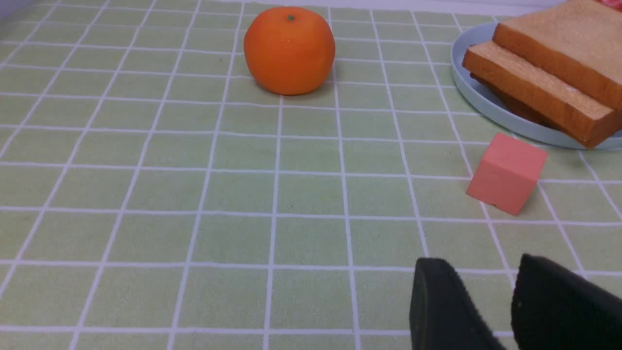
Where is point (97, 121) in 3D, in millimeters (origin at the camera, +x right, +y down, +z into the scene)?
(-165, -45, 337)

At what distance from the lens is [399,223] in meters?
0.29

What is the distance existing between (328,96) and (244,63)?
3.53 inches

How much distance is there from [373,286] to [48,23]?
40.7cm

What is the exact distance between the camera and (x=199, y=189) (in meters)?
0.30

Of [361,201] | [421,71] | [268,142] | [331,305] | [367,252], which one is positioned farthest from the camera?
[421,71]

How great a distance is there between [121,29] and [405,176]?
314mm

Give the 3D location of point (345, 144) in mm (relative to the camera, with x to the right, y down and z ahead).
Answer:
(25, -28, 339)

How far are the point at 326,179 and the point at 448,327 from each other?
23.4 centimetres

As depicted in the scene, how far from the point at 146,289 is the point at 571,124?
0.29 metres

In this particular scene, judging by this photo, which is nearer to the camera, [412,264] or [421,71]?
[412,264]

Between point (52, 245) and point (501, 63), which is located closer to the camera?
point (52, 245)

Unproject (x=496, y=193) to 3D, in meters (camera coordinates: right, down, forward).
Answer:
(0.123, 0.009, 0.297)

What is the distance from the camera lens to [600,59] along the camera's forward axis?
31.6cm

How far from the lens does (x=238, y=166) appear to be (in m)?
0.32

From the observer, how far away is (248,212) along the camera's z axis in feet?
0.94

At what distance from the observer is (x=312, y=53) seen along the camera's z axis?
346mm

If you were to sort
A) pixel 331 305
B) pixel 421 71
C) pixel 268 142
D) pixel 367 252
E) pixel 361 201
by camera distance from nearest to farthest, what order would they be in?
pixel 331 305, pixel 367 252, pixel 361 201, pixel 268 142, pixel 421 71

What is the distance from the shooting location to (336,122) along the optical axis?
35.7 centimetres

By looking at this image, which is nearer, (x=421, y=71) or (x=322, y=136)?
(x=322, y=136)

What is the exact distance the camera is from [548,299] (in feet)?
0.34

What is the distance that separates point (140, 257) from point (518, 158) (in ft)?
0.80

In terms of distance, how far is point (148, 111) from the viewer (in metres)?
0.35
